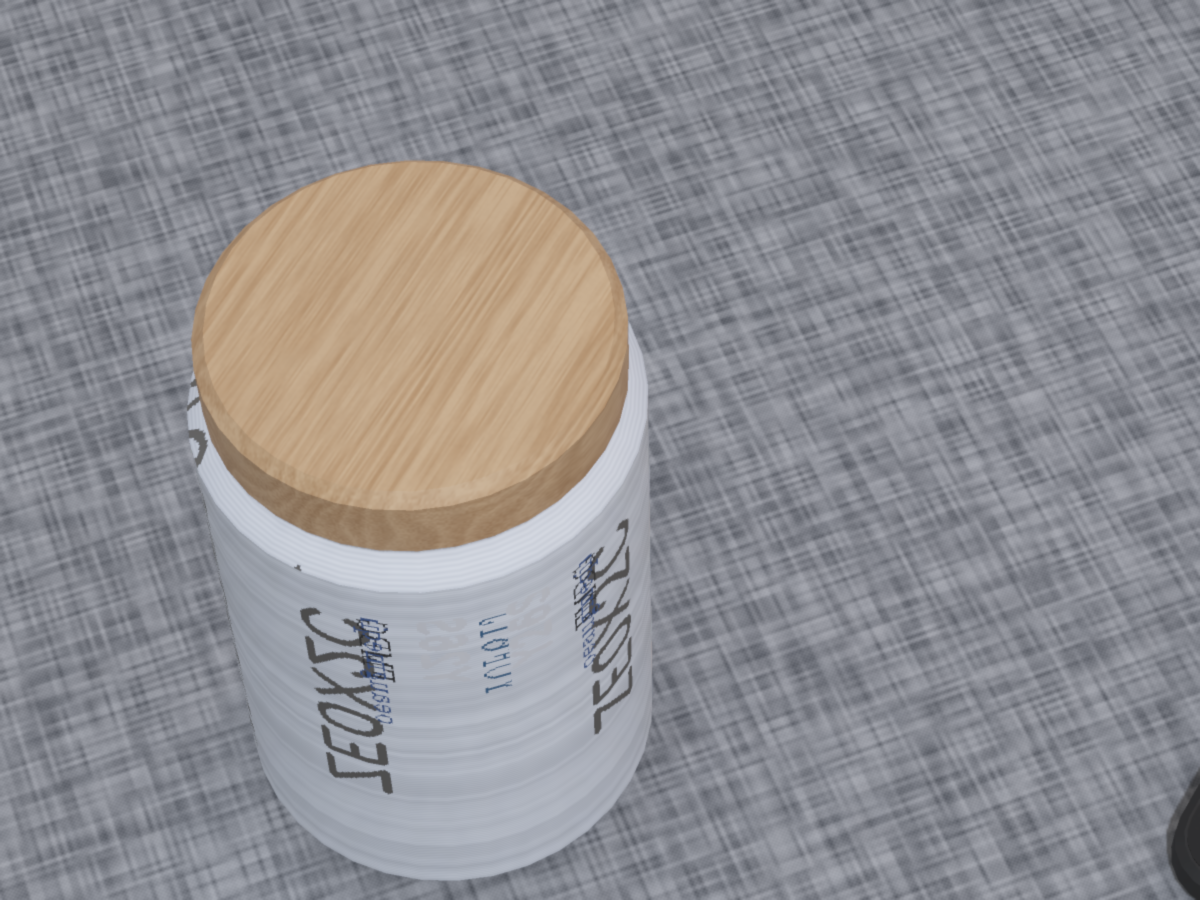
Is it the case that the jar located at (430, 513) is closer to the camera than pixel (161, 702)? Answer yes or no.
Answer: Yes.
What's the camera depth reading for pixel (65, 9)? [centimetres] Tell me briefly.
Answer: Pixel (65, 9) has a depth from the camera of 69.0 cm.
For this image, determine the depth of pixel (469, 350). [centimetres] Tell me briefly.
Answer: The camera's distance to pixel (469, 350) comes out to 48.7 cm.
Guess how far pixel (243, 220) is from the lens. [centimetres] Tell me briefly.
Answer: The distance between the lens and pixel (243, 220) is 65.6 cm.
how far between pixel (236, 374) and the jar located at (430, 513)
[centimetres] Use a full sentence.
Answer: Pixel (236, 374) and the jar located at (430, 513) sit about 3.8 cm from each other.
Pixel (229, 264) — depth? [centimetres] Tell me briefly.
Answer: The depth of pixel (229, 264) is 49.7 cm.
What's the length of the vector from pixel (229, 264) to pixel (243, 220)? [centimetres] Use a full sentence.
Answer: Measured in 3D, the distance from pixel (229, 264) to pixel (243, 220) is 16.1 cm.
